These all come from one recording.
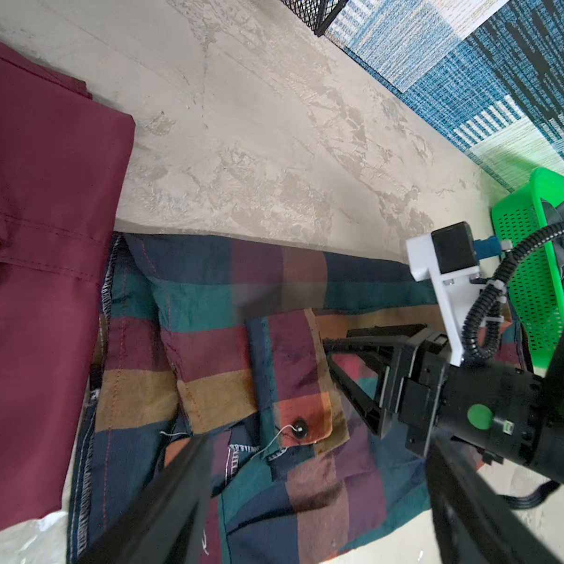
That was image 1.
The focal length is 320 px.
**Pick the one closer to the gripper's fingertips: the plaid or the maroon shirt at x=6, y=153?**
The plaid.

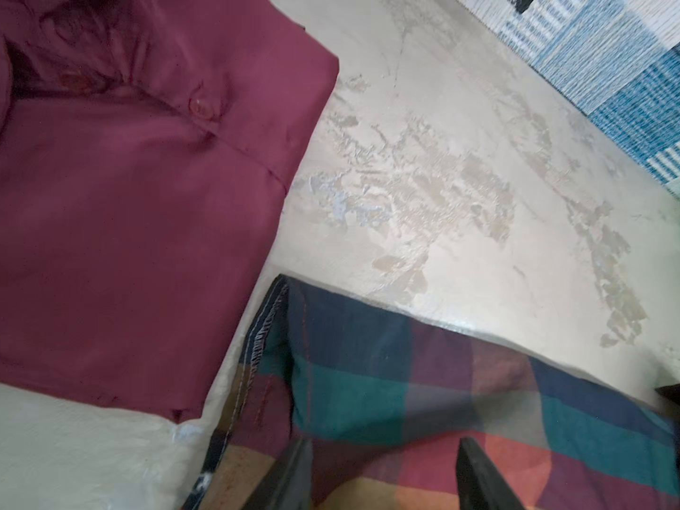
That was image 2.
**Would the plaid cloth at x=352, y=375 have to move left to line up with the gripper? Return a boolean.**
False

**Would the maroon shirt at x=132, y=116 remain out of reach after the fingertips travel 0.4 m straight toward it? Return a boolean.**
False

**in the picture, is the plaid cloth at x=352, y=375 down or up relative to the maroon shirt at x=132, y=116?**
Down.

